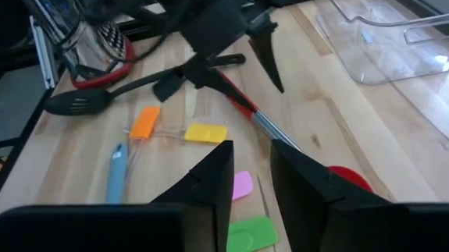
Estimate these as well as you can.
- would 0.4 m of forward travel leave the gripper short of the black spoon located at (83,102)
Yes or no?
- No.
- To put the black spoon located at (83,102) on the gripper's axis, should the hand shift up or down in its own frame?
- Down.
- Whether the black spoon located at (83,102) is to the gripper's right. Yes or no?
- No.
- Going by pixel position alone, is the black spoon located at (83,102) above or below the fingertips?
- Above.
